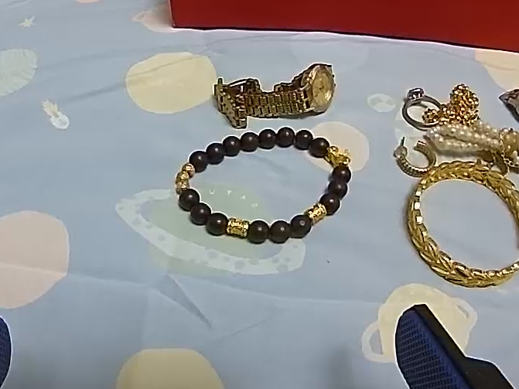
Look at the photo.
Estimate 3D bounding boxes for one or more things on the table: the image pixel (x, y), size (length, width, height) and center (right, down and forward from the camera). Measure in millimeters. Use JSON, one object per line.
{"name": "gold wristwatch", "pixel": [312, 91], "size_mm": [56, 23, 17], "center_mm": [8, -47, 218]}

